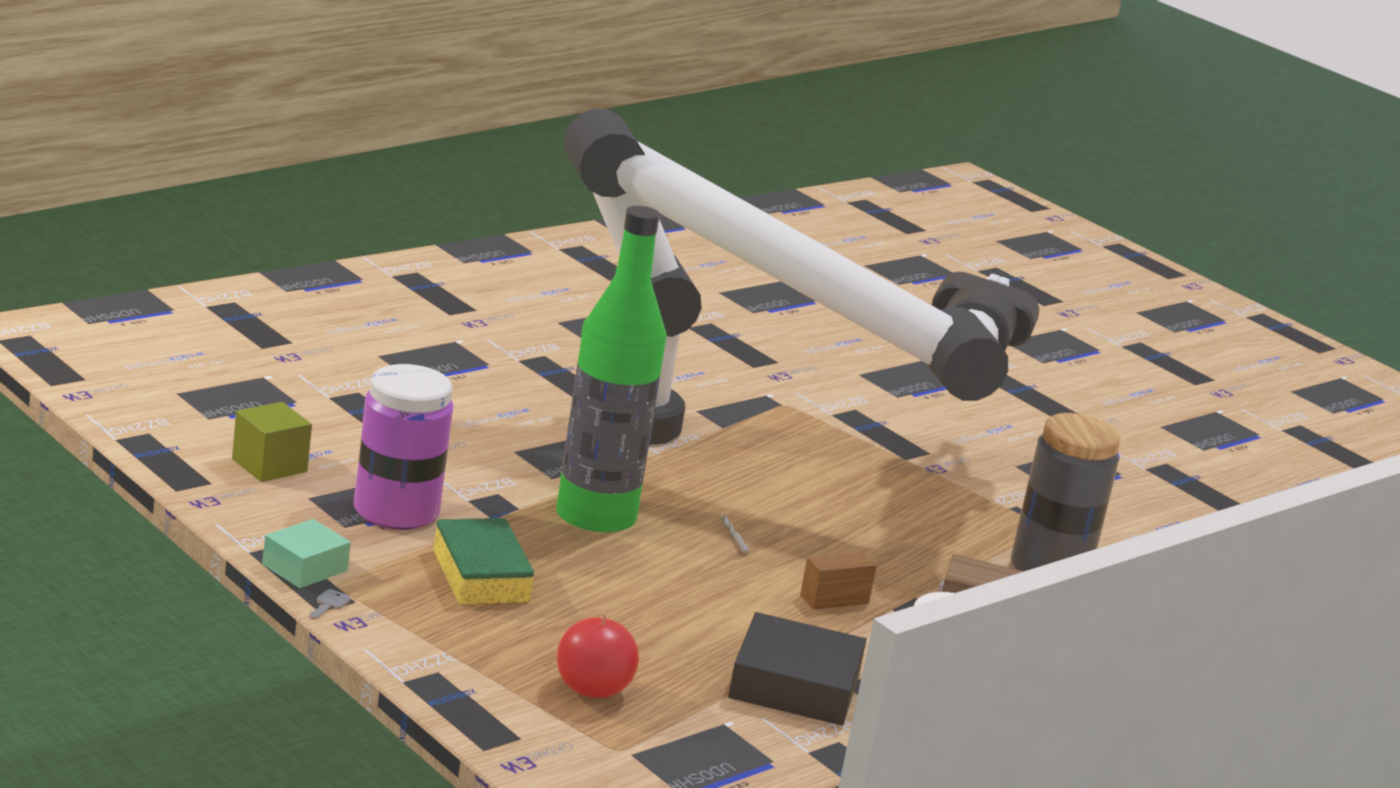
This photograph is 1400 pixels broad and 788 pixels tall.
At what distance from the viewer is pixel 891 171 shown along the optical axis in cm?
559.5

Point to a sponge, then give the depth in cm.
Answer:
(483, 561), 218.9 cm

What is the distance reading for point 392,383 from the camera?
224.8cm

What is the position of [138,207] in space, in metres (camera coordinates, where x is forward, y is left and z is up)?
(4.739, 1.042, 0.346)

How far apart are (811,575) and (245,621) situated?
4.595 ft

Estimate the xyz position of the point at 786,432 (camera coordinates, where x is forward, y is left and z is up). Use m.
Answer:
(2.597, -0.088, -0.039)

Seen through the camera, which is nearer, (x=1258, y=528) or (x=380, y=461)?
(x=1258, y=528)

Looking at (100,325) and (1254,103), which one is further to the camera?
(1254,103)

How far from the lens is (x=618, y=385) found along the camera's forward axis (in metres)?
2.28

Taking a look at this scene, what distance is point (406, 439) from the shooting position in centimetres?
224.0

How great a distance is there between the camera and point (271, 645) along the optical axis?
11.206ft

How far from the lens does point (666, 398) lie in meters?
2.53

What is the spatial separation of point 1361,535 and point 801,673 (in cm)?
46.8

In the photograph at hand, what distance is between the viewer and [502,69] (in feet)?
17.70

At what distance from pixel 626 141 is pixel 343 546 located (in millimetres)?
475

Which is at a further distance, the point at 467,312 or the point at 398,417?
the point at 467,312

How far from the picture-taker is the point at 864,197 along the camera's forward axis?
3.29m

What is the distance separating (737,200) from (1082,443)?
389 millimetres
